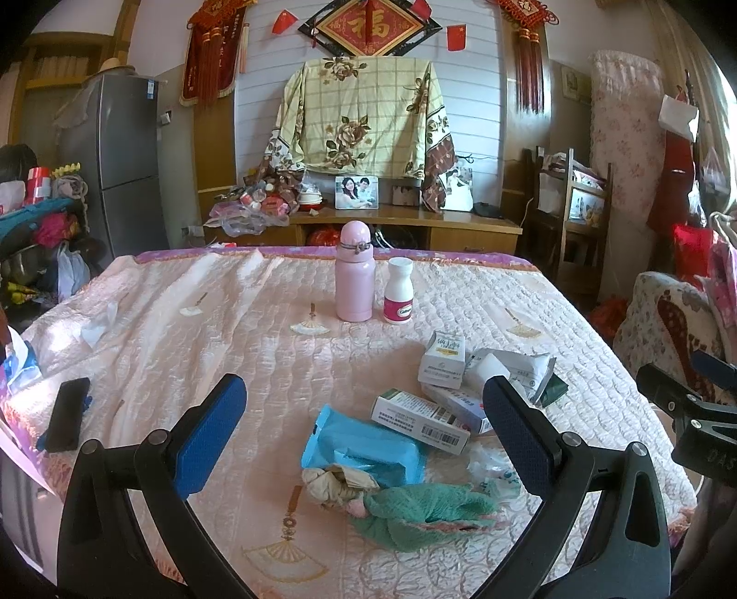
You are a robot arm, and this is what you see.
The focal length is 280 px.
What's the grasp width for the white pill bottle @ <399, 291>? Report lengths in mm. 47 millimeters
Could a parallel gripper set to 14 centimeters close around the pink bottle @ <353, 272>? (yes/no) Yes
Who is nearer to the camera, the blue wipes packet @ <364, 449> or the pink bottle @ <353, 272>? The blue wipes packet
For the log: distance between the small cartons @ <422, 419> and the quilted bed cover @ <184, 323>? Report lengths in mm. 462 millimeters
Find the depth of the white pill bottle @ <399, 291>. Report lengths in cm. 45.8 centimeters
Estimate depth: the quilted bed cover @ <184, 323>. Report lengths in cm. 46.9 centimeters
